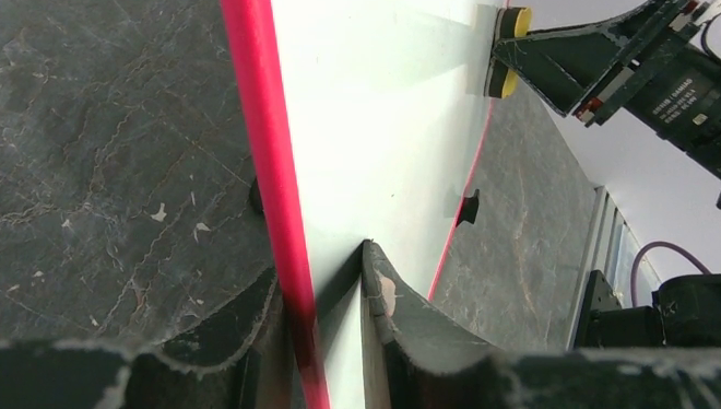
Depth check: is point 177,7 in front of point 316,284 from the camera's point of view? True or false?

False.

Quick one: depth of point 54,27? Answer in a sentence.

From where the picture was taken, point 54,27 is about 9.4 inches away.

need distance point 375,236 to point 223,101
Answer in a sentence.

The distance separating point 375,236 and point 223,101 is roughly 7.5 inches.

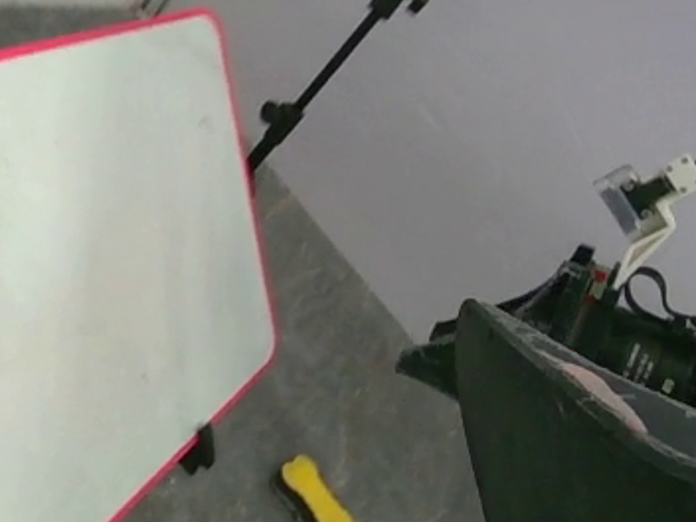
Depth check: is point 147,260 in front of point 443,107 from the camera's point of view? True or false?

True.

Quick one: depth of point 428,299? Answer in a sentence.

From where the picture was taken, point 428,299 is about 38.0 inches away.

need distance point 655,521 to point 428,299
Answer in a sentence.

The distance separating point 655,521 and point 428,299 is roughly 34.7 inches.

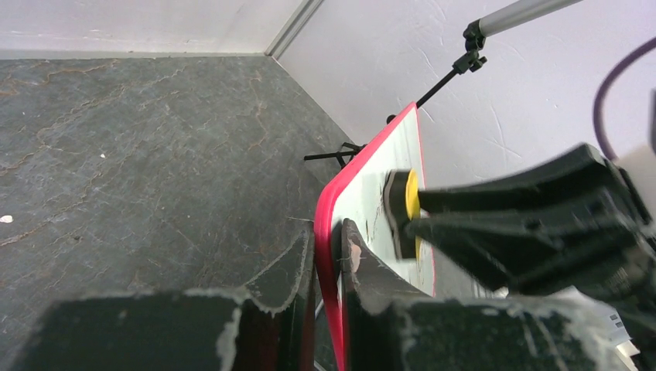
Depth check: is point 144,246 in front of point 92,280 from the camera's point of view? True or false?

False.

Quick one: depth of point 222,127? Answer in a sentence.

From where the picture was taken, point 222,127 is about 18.7 inches away.

need distance point 357,235 to point 144,246
Answer in a sentence.

The distance separating point 357,235 and point 144,246 is roughly 9.6 inches.

